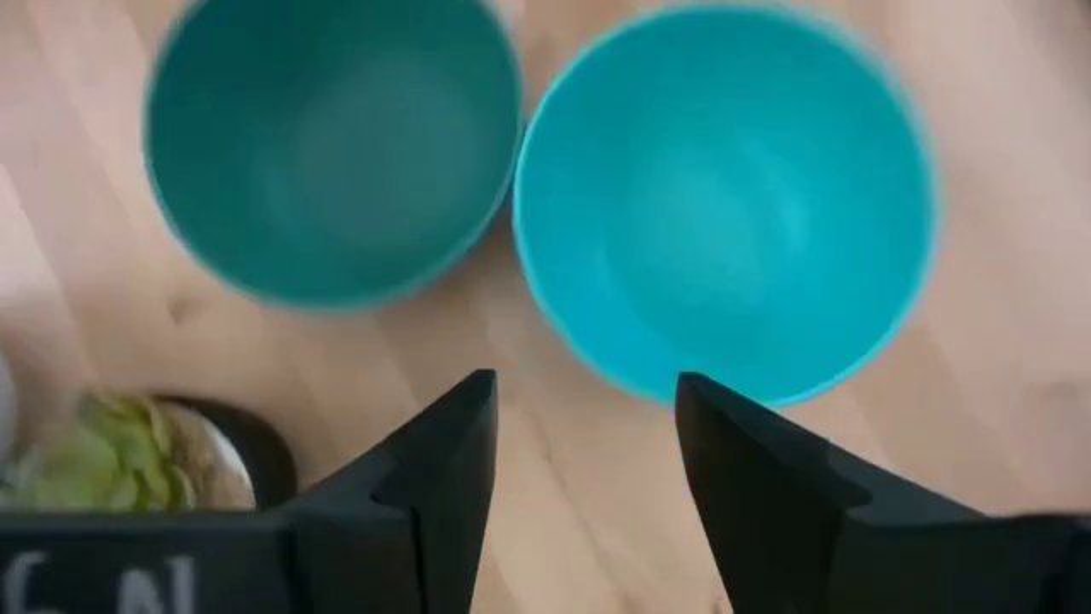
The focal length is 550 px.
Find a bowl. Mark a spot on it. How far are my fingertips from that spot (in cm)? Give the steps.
Where the fingertips would meet: pixel (597, 396), depth ~ 10.9 cm
Bowl: pixel (725, 179), depth ~ 27.7 cm
Ahead = object depth - fingertip depth = 27.7 - 10.9 = 16.8 cm
Right of the fingertips ~ 8.1 cm
Down from the fingertips ~ -8.0 cm
Straight-line distance = sqrt(ahead**2 + right**2 + down**2) = sqrt(16.8**2 + 8.1**2 + (-8.0)**2) = 20.3 cm
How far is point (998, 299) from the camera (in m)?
0.276
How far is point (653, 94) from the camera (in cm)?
25.2
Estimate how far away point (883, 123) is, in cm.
22.3
